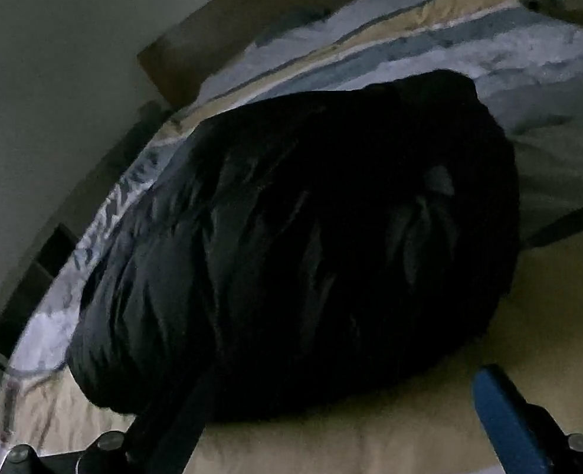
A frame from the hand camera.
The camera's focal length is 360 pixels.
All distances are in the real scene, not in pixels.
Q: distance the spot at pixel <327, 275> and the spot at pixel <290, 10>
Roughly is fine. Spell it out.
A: one hundred seventy-two centimetres
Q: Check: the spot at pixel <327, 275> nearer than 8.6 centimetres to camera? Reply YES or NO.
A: NO
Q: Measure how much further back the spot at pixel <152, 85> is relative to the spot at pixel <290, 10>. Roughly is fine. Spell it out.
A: thirty-seven centimetres
